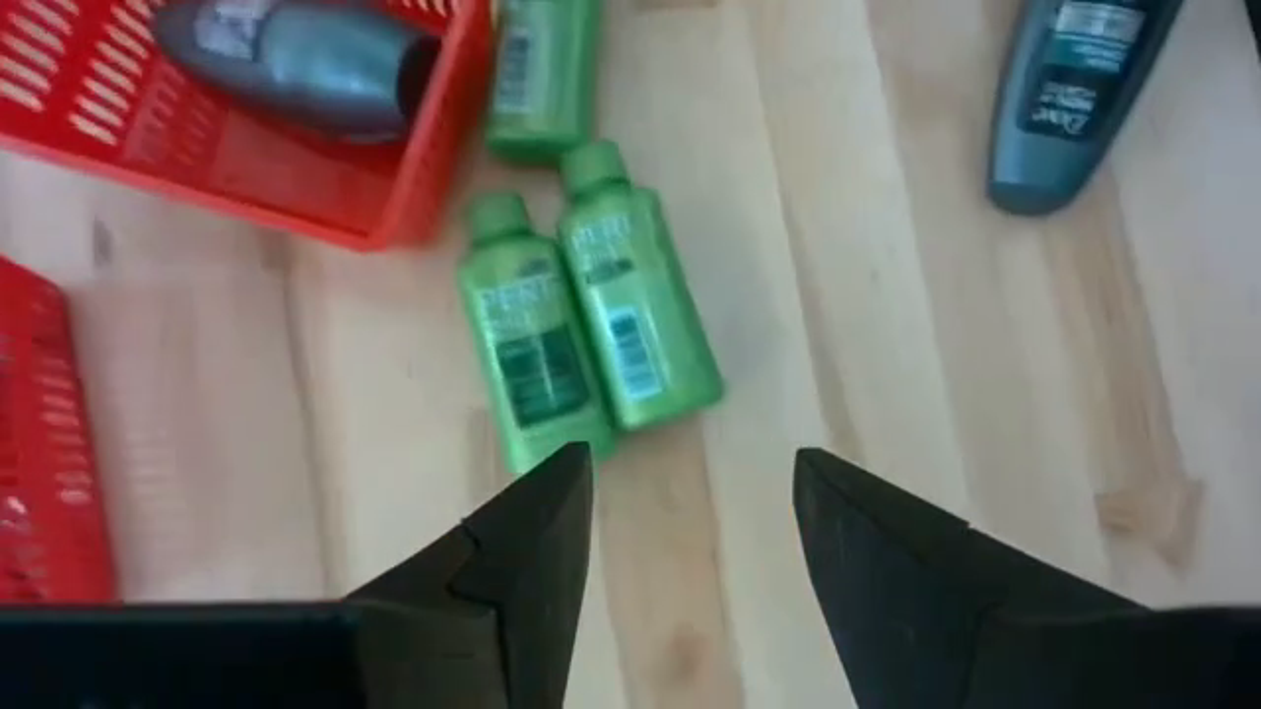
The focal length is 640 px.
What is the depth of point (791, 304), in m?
0.245
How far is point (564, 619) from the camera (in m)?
0.084
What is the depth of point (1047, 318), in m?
0.245
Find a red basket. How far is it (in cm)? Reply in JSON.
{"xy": [107, 115], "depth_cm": 23.0}
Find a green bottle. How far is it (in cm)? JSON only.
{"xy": [663, 377], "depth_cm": 21.4}
